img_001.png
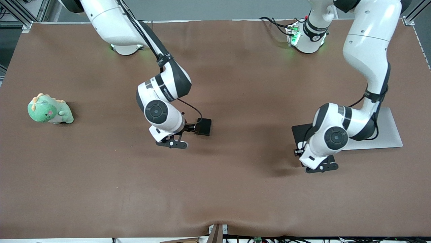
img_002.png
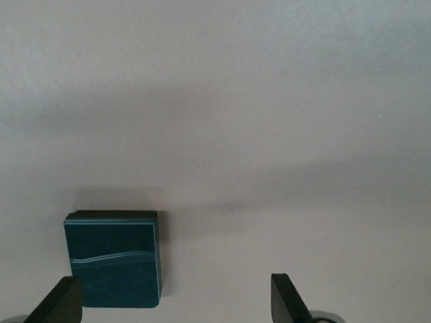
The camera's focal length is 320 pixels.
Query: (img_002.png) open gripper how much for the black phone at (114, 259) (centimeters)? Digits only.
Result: 7.0
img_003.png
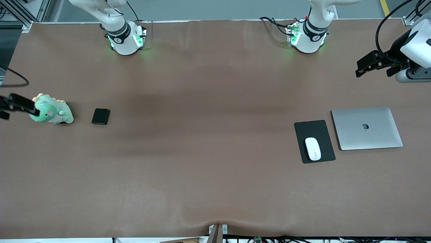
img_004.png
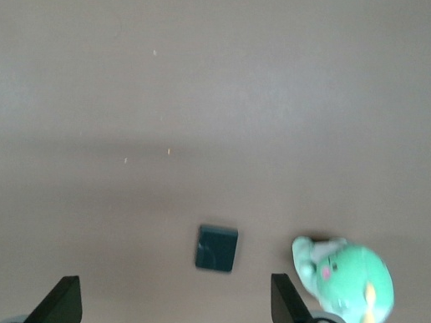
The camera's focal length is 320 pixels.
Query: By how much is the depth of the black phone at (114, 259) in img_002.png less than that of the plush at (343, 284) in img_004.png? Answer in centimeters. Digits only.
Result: 19.4
